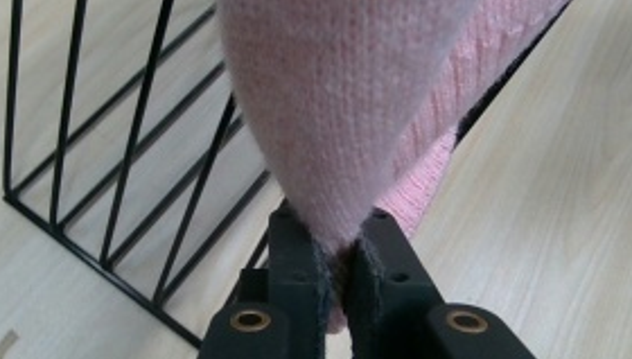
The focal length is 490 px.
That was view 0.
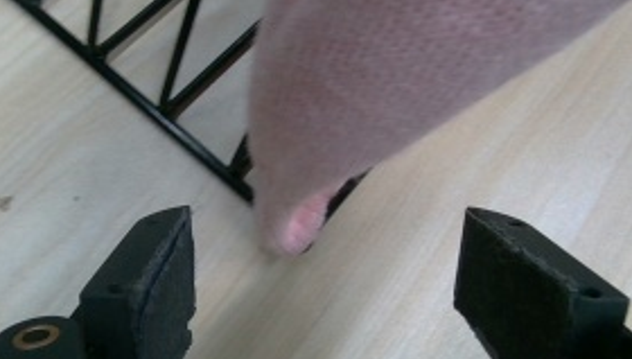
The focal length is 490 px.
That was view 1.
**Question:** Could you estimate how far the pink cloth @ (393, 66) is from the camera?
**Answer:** 77 mm

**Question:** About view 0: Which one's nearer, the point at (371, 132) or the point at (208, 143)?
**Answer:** the point at (371, 132)

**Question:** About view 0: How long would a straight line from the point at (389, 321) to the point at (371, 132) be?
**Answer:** 31 mm

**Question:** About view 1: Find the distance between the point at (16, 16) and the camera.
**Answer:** 170 mm

